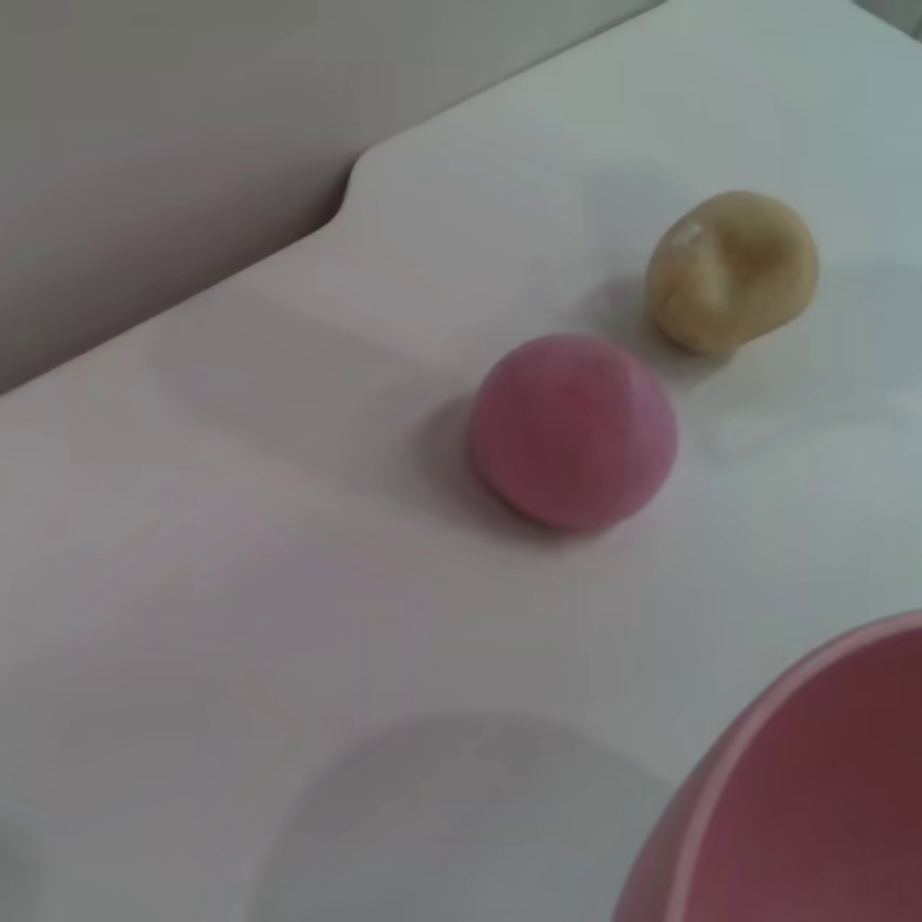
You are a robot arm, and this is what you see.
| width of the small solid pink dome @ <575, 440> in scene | 62 mm. |
